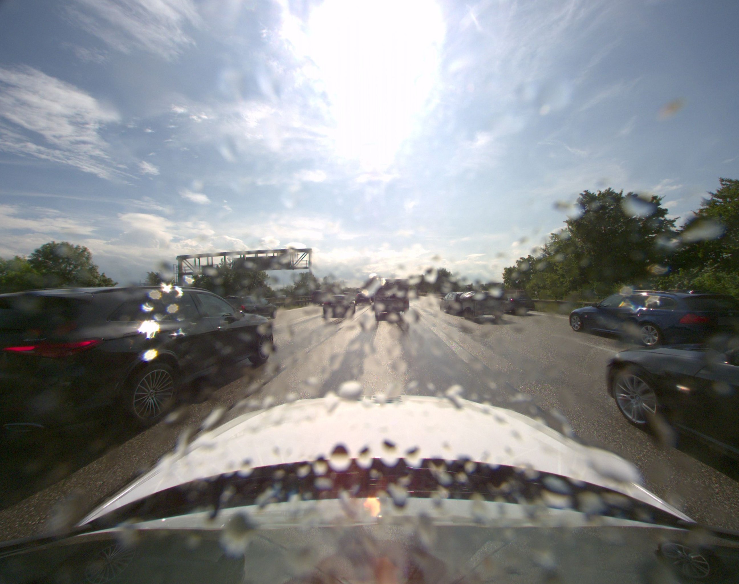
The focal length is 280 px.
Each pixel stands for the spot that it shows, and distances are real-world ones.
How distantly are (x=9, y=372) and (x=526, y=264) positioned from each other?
146ft

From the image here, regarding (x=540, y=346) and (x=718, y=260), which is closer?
(x=540, y=346)

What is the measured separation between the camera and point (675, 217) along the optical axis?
18.2 metres

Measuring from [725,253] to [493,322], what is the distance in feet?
38.0

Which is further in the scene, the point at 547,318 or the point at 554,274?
the point at 554,274

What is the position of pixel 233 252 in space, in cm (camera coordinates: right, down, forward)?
(-2088, -554, 4089)

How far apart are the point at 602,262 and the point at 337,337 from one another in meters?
20.6

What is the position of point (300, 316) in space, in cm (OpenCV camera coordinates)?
(-480, 168, 1778)

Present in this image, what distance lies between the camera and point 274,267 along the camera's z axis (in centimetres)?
4032

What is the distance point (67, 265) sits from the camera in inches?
1227

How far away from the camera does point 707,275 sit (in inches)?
489

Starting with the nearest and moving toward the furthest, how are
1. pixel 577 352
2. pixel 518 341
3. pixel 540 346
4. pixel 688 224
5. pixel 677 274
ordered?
pixel 577 352, pixel 540 346, pixel 518 341, pixel 677 274, pixel 688 224

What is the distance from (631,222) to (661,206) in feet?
6.92

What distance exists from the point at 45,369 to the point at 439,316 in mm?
15560

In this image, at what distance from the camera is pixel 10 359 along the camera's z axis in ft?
7.30

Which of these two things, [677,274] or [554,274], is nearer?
[677,274]

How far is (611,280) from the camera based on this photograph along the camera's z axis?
19236 mm

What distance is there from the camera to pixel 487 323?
12707mm

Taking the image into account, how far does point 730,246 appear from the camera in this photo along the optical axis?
13.0 meters

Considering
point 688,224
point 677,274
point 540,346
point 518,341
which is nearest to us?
point 540,346

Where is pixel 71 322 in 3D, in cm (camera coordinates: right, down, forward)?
(-289, 30, 264)

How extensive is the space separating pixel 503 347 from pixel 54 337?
25.8 feet

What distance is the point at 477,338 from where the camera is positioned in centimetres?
853
